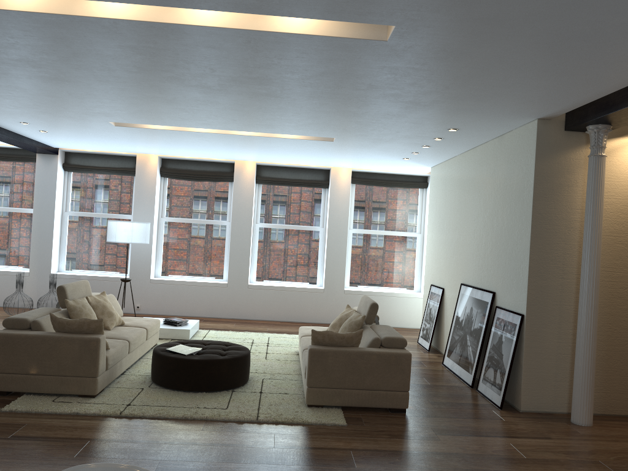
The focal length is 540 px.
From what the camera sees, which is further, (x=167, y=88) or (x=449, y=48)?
(x=167, y=88)

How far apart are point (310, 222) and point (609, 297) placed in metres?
6.13

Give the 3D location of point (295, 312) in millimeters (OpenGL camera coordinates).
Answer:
(-358, -1473, -10406)

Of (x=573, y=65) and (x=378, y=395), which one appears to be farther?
(x=378, y=395)

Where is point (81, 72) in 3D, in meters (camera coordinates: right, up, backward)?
(-2.08, 1.46, -4.86)

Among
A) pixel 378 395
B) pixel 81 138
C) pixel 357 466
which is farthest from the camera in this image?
pixel 81 138

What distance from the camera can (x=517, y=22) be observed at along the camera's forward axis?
3.24m

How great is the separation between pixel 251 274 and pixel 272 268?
0.43 metres

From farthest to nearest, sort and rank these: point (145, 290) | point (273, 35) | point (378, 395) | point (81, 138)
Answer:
point (145, 290), point (81, 138), point (378, 395), point (273, 35)

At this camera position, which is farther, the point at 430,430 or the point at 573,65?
the point at 430,430

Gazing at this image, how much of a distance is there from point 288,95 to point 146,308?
21.0ft

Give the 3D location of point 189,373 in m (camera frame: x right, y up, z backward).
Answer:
(-1.24, -1.38, -5.43)

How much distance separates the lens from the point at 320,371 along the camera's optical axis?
5.20 m

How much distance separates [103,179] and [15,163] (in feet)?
5.57

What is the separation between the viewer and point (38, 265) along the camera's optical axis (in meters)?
10.1

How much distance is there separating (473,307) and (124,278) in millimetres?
5873

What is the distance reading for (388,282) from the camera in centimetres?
1085

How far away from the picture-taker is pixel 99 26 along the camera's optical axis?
372 cm

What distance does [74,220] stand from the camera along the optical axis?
34.5 ft

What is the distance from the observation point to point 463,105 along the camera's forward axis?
5.22 meters

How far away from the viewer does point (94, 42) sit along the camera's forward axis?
4055 mm

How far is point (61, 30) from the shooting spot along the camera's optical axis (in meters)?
3.84

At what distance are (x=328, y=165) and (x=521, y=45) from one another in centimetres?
666
